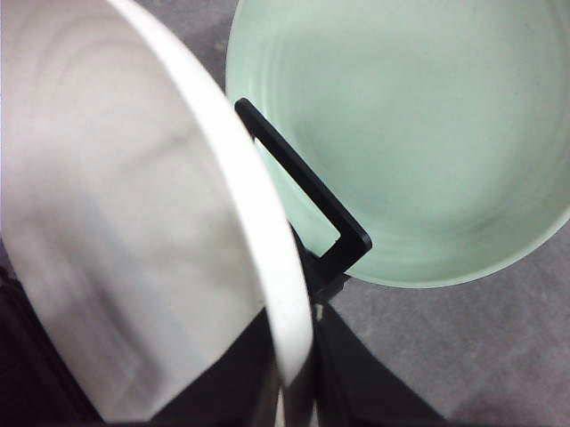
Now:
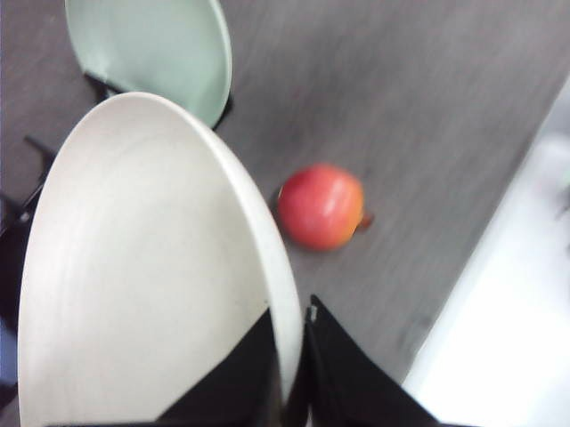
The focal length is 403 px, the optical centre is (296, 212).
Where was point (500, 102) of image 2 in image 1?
out of view
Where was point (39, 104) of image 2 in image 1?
hidden
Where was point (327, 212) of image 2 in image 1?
out of view
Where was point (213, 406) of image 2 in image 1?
on the gripper
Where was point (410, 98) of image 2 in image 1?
out of view
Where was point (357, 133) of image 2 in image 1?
out of view
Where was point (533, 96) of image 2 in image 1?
out of view
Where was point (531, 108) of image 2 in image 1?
out of view
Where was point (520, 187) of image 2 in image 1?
out of view
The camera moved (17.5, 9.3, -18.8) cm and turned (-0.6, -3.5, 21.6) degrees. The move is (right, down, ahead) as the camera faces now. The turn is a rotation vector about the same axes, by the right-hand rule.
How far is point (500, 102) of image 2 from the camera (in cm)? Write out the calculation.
Same point in image 1: out of view, so can't triangulate
Depth ≈ 45.8 cm
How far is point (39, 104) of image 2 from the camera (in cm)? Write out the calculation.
Same point in image 1: hidden, so can't triangulate
Depth ≈ 49.6 cm
